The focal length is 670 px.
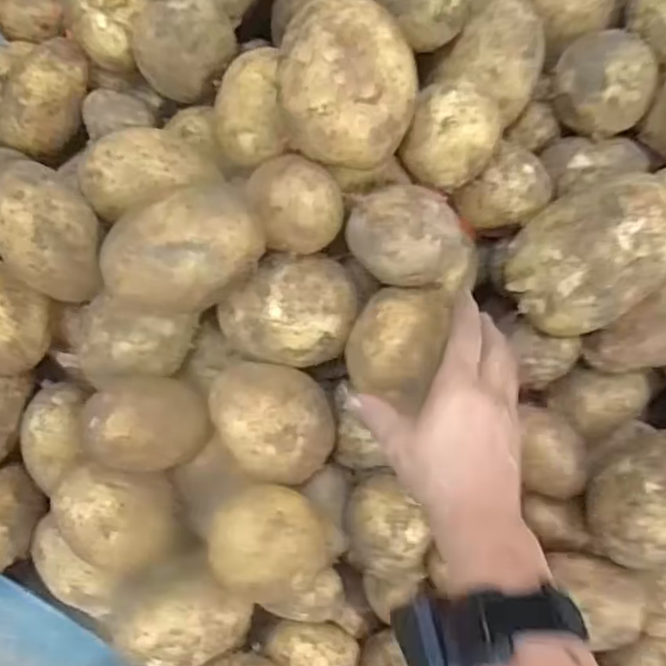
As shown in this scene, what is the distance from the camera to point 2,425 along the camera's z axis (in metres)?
0.507

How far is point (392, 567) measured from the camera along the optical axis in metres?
0.498

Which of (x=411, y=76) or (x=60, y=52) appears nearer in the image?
(x=411, y=76)

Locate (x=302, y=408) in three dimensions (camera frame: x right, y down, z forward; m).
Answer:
(-0.021, 0.053, 0.463)

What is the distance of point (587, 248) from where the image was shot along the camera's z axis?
1.471 ft

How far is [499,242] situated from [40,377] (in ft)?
1.255

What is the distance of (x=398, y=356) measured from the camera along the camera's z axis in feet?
1.437

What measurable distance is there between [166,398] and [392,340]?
167mm

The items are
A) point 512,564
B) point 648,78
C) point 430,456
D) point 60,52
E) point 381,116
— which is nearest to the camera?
point 512,564

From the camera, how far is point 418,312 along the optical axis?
44.5 cm

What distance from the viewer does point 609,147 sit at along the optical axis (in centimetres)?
50.0

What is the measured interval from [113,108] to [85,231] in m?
0.127

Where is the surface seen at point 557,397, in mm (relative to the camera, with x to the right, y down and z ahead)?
(178, 52, 541)

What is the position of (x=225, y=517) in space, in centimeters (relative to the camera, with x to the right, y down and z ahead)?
(-7.4, 12.7, 45.4)

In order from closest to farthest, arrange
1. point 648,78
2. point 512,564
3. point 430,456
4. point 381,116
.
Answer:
point 512,564 < point 430,456 < point 381,116 < point 648,78

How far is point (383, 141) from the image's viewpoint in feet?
1.412

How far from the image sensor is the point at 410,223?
1.416 feet

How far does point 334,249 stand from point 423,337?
0.356 ft

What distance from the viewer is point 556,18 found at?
0.510 meters

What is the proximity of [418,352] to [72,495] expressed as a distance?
25.1cm

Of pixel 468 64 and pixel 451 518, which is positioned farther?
pixel 468 64

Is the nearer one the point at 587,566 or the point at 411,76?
the point at 411,76

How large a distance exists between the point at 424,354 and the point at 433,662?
0.621ft
